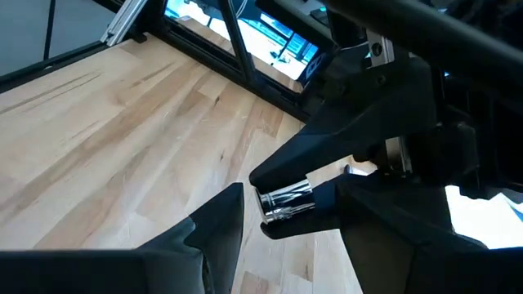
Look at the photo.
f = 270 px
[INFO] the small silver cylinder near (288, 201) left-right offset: 2 millimetres left
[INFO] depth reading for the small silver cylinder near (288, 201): 102 millimetres
